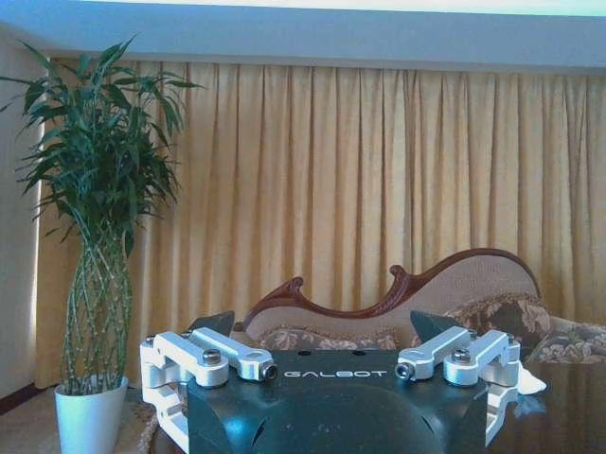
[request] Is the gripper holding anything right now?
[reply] No, the gripper's jaws are open and nothing is between them.
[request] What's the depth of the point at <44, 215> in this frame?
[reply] 2.54 m
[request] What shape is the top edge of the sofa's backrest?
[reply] The top edge is a flowing, wavy curve that rises higher toward the right.
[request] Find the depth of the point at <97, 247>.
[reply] 1.87 m
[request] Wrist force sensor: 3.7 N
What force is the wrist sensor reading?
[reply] 3.7 N
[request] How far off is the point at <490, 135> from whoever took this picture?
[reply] 2.68 m
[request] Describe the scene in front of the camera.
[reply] A room is seen from behind a black and silver gripper, with long yellowish curtains covering the back wall. A tall leafy plant with woven stems stands in a pot on the left. A sofa with a carved wooden frame and patterned cushions sits in front of the curtains, behind a dark, shiny surface.
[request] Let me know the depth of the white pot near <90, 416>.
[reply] 1.77 m
